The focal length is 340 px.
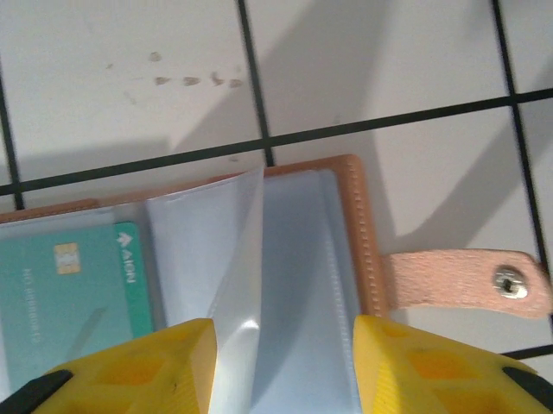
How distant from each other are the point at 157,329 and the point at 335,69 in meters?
0.121

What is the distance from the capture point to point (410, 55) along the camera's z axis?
134 mm

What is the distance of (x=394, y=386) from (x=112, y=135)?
5.01 inches

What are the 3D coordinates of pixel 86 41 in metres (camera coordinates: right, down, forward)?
(-0.075, -0.067, 0.133)

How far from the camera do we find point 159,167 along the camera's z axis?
0.133 metres

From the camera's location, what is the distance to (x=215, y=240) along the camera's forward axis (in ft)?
0.436

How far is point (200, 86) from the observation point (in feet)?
0.438

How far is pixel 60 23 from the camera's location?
0.437 feet

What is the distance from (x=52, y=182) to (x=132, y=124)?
0.128ft

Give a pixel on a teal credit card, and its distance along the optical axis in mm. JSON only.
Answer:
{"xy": [70, 285], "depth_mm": 126}

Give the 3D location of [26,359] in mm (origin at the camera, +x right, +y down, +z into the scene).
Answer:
(-92, 55, 125)

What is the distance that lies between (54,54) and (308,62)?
0.100 metres

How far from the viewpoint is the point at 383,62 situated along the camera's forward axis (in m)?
0.134

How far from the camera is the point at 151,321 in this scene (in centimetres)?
12.5

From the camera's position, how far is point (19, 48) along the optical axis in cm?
13.3
